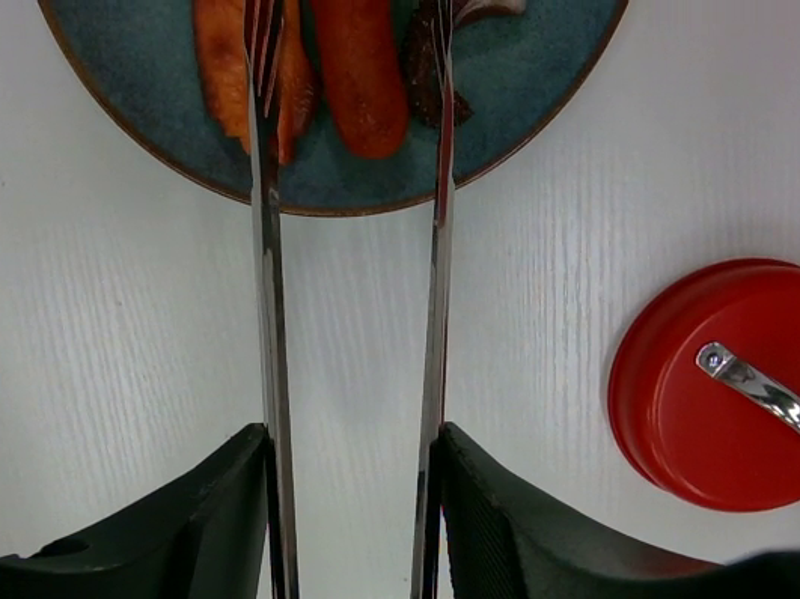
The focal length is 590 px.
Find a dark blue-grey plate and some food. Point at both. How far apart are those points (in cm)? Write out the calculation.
Dark blue-grey plate: at (130, 48), depth ≈ 20.9 cm
Food: at (354, 29), depth ≈ 19.3 cm
Difference in the image plane ≈ 8.0 cm
Depth difference = 20.9 - 19.3 = 1.6 cm
Straight-line distance = sqrt(difference in the image plane^2 + depth difference^2) = sqrt(8.0^2 + 1.6^2) = 8.2 cm
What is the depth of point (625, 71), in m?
0.23
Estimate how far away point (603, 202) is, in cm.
23.7
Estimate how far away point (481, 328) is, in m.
0.25
